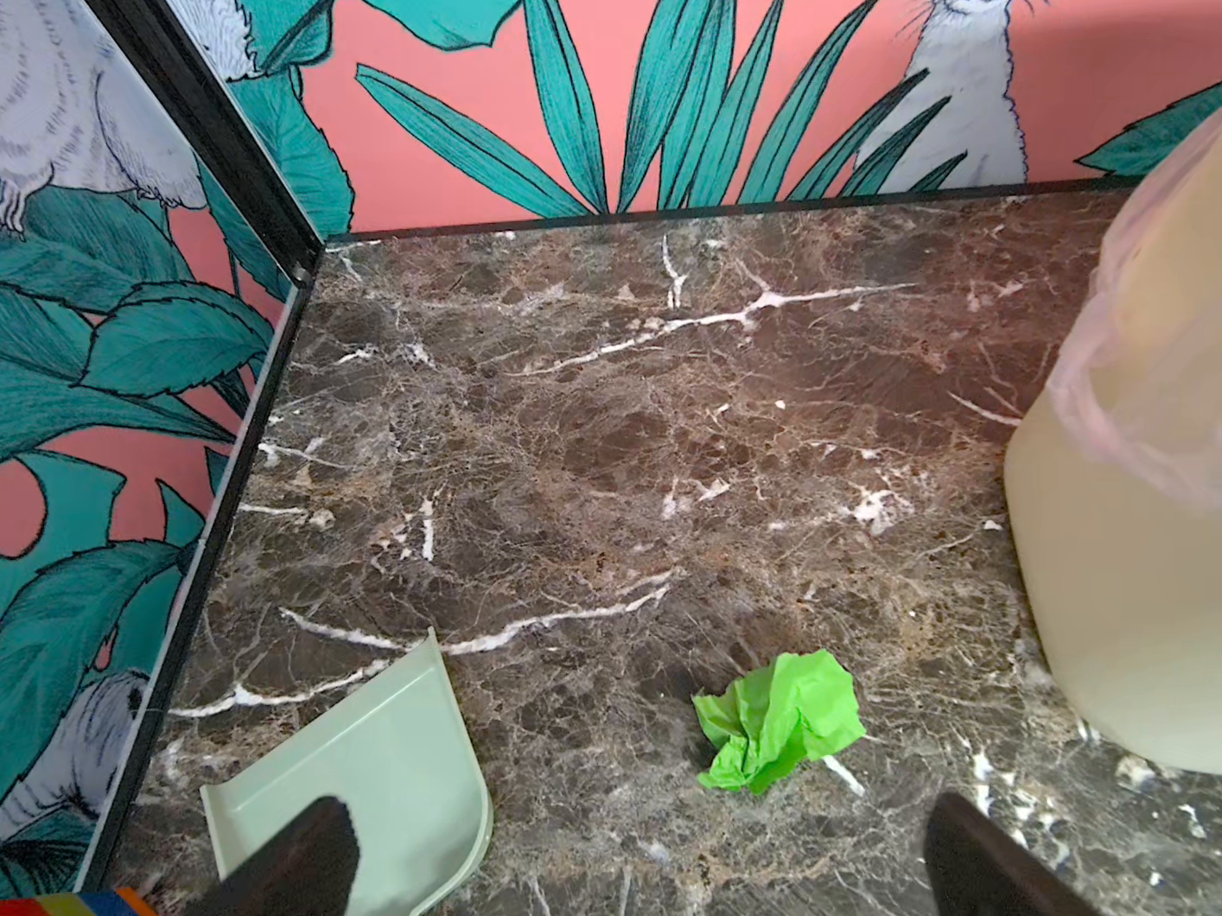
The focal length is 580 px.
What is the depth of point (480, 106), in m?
0.431
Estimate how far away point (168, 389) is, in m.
0.403
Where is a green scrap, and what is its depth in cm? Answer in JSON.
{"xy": [785, 715], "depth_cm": 27.7}
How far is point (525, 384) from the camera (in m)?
0.403
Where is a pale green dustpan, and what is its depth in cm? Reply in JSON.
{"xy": [382, 754], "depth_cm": 30.1}
